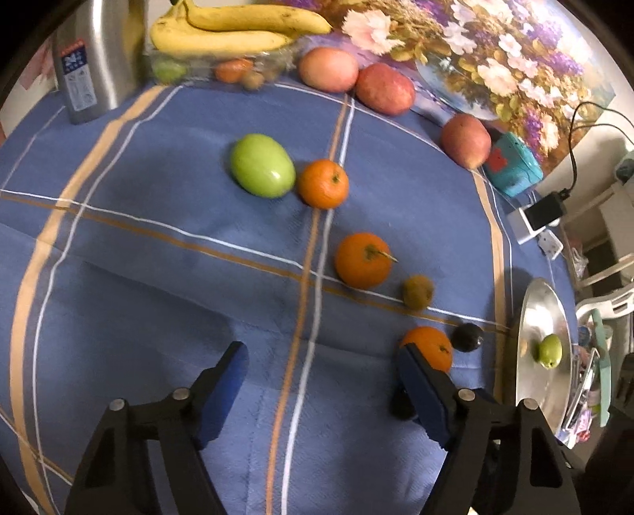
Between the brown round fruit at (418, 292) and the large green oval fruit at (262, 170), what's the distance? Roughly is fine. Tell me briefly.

Looks like 13 centimeters.

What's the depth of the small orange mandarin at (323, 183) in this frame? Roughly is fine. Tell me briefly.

Depth: 16 centimeters.

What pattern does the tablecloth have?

Crossing white and tan stripes

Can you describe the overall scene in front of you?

I see a table covered with a blue cloth, with various fruits spread across it and grouped near the far edge. There is also a metal container, a shiny metal dish and a floral picture around the edges of the table. Dark gripper fingers reach in from the bottom of the view.

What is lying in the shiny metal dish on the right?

A small green fruit is lying in the metal dish.

